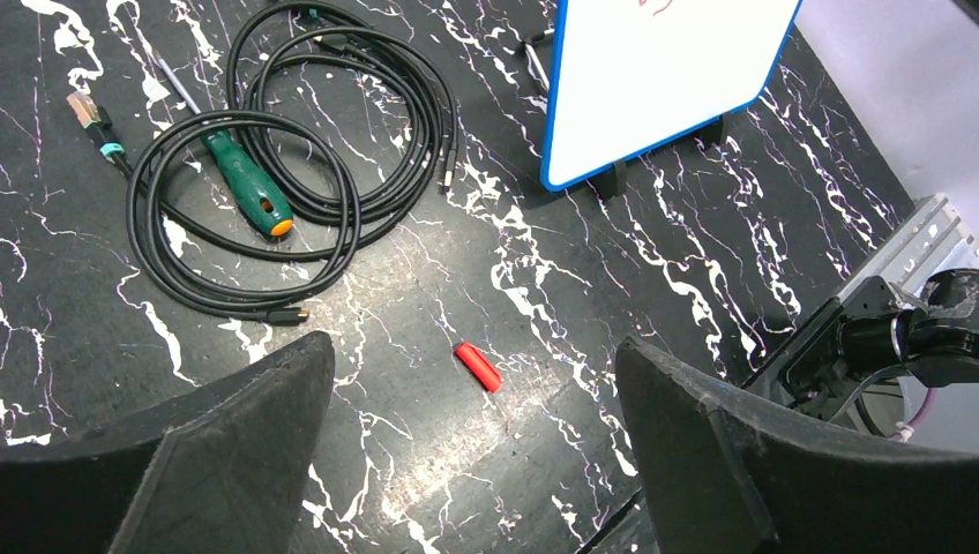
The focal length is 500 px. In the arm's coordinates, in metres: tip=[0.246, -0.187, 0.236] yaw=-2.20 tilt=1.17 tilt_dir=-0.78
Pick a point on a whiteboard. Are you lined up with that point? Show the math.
Whiteboard: pixel (664, 62)
Going straight down, the gripper lands at: (368, 384)
Gap right in the image ≈ 0.199 m
Gap up in the image ≈ 0.248 m
Image right, in the arm's axes = (cos(yaw), sin(yaw)) = (cos(-2.20), sin(-2.20)) = (-0.589, -0.808)
Image up, in the arm's axes = (-sin(yaw), cos(yaw)) = (0.808, -0.589)
Move = gap right * image right + gap up * image up = 0.199 * (-0.589, -0.808) + 0.248 * (0.808, -0.589) = (0.083, -0.307) m
Goal = tip + move = (0.246, -0.187) + (0.083, -0.307) = (0.329, -0.494) m
Distance to move = sqrt(0.083^2 + (-0.307)^2) = 0.318 m
Lined up (within 0.02 m)? 0.318 >= 0.02, so no
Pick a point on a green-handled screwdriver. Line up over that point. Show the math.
Green-handled screwdriver: pixel (260, 196)
Going straight down, the gripper lands at: (368, 384)
Gap right in the image ≈ -0.082 m
Gap up in the image ≈ 0.117 m
Image right, in the arm's axes = (cos(yaw), sin(yaw)) = (cos(-2.20), sin(-2.20)) = (-0.589, -0.808)
Image up, in the arm's axes = (-sin(yaw), cos(yaw)) = (0.808, -0.589)
Move = gap right * image right + gap up * image up = -0.082 * (-0.589, -0.808) + 0.117 * (0.808, -0.589) = (0.143, -0.003) m
Goal = tip + move = (0.246, -0.187) + (0.143, -0.003) = (0.389, -0.190) m
Distance to move = sqrt(0.143^2 + (-0.003)^2) = 0.143 m
Lined up already (within 0.02 m)? 0.143 >= 0.02, so no
